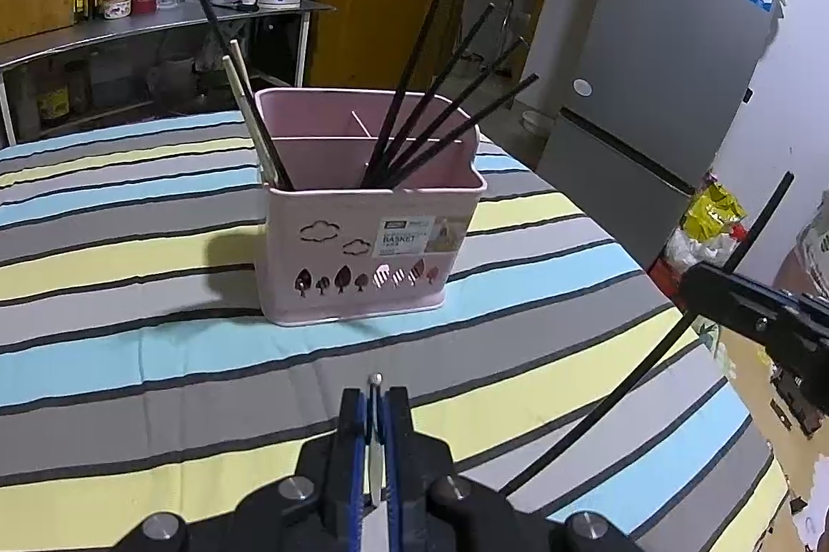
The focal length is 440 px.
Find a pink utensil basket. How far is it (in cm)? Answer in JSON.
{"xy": [340, 249], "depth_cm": 28.2}
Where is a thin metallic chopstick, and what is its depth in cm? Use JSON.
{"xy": [415, 162], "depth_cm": 24.8}
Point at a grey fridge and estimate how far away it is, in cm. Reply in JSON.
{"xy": [653, 95], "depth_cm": 93.3}
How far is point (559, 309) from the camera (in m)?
0.36
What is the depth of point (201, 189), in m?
0.41
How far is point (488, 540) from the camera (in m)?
0.06
